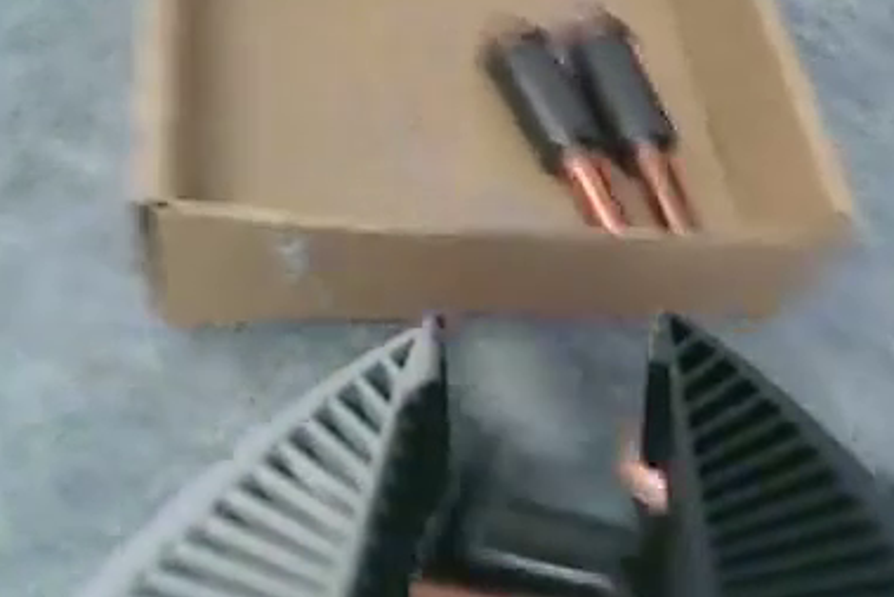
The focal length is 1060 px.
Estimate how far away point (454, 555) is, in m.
0.196
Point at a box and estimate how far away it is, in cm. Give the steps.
Pixel: (340, 171)
Edges: (142, 46), (789, 46)
Size in pixels = 789 − 142 = 647 px
Actual size ≈ 14.9 cm
Depth = focal length × actual size ÷ size in pixels = 1060 × 14.9 ÷ 647 = 24.4 cm
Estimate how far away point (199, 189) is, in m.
0.234
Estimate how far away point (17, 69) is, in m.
0.255
